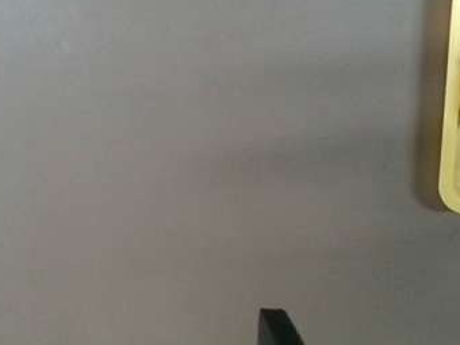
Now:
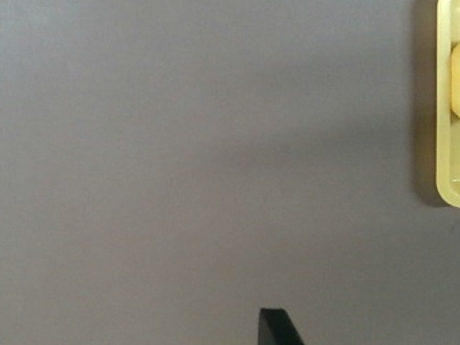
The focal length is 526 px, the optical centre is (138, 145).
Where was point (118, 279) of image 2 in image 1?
[103, 267]
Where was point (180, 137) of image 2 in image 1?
[175, 124]
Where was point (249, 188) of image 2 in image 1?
[244, 181]
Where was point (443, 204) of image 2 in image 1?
[444, 209]
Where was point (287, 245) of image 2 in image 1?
[280, 242]
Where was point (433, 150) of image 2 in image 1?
[438, 152]
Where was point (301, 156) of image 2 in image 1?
[299, 150]
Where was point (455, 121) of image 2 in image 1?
out of view
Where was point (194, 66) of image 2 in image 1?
[193, 51]
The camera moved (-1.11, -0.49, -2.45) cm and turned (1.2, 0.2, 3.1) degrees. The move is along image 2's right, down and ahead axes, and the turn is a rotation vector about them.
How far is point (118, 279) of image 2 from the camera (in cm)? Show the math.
Match in image 1: (103, 267)
Lens distortion: small
Without the rotation = (103, 267) rotated by (-1.2, -0.2, -3.1) degrees = (108, 280)
Shift in x = 108 - 118 = -10 px
Pixels from centre = 108 - 138 = -30 px
Depth = (focal length · move right - pixels from centre · move ahead) / shift = (526 · (-1.11) - (-30) · (-2.45)) / (-10) = (-583.86 - 73.5) / (-10) = -657.36 / (-10) = 65.7 cm
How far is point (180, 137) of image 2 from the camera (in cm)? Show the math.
Match in image 1: (175, 124)
Lens distortion: small
Without the rotation = (175, 124) rotated by (-1.2, -0.2, -3.1) degrees = (172, 133)
Shift in x = 172 - 180 = -8 px, too small to triangulate
Depth ≈ 61.5 cm
